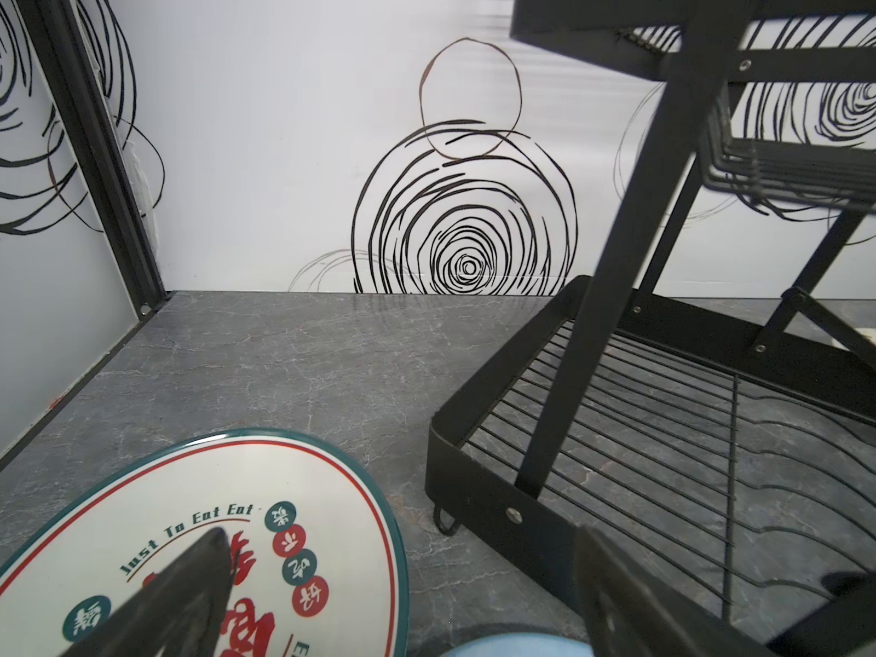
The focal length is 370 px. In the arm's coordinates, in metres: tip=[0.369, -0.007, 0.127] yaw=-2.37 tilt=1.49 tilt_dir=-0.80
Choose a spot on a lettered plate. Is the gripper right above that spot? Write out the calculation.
Lettered plate: pixel (168, 540)
Where the gripper would land: below the picture
Offset right in the picture ~ -0.132 m
Offset up in the picture ~ 0.071 m
Picture right, in the arm's axes = (cos(yaw), sin(yaw)) = (cos(-2.37), sin(-2.37)) = (-0.717, -0.697)
Picture up, in the arm's axes = (-sin(yaw), cos(yaw)) = (0.697, -0.717)
Move = offset right * picture right + offset up * picture up = -0.132 * (-0.717, -0.697) + 0.071 * (0.697, -0.717) = (0.144, 0.041) m
New position = tip + move = (0.369, -0.007) + (0.144, 0.041) = (0.513, 0.034) m
Length of the move = sqrt(0.144**2 + 0.041**2) = 0.150 m
Lined up (within 0.02 m)? 0.150 >= 0.02, so no
